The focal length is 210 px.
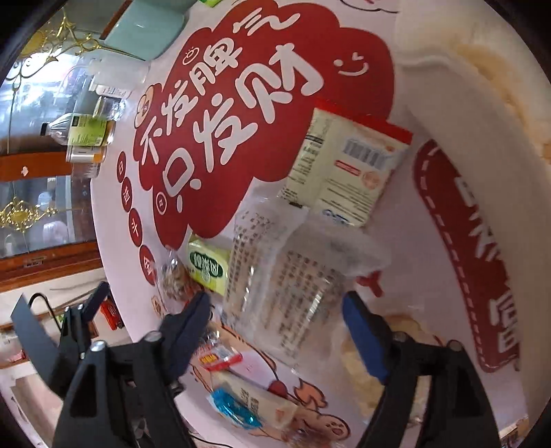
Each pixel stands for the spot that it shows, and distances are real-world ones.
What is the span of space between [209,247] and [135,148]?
0.810 ft

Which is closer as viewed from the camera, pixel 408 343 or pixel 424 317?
pixel 408 343

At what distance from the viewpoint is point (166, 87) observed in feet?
0.708

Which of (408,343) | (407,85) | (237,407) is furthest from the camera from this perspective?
(237,407)

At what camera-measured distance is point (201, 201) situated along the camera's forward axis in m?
0.198

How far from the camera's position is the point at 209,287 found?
0.184 m

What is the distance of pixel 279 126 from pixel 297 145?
0.075 feet

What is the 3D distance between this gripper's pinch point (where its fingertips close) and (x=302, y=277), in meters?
0.027

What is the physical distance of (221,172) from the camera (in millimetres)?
181

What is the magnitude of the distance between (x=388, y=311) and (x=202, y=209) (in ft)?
0.611

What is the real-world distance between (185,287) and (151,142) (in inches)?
8.26

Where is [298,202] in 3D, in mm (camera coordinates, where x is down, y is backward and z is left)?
(-23, -136, -14)

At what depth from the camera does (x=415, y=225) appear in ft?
0.372

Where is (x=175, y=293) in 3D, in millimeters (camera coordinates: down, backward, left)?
(60, -198, 107)

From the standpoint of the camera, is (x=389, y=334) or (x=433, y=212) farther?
(x=433, y=212)

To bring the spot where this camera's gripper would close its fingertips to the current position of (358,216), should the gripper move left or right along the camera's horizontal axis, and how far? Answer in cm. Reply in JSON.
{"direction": "right", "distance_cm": 4.9}

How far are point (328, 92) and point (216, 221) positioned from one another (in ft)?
0.484

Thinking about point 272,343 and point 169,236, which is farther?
point 169,236

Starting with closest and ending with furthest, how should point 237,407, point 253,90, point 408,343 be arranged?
1. point 408,343
2. point 253,90
3. point 237,407

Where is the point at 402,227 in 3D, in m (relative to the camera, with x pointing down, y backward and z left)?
(-0.006, -0.118, -0.081)

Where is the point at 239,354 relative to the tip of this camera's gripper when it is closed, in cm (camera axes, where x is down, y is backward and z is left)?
(9.2, -7.4, 4.1)

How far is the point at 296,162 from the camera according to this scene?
13.1 cm

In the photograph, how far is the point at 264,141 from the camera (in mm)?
157

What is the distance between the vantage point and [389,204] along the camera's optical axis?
0.395 ft

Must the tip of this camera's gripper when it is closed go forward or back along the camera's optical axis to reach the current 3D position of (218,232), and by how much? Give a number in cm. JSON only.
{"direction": "forward", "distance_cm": 6.2}

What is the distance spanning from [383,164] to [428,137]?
1.67 inches

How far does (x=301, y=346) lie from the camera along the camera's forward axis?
120mm
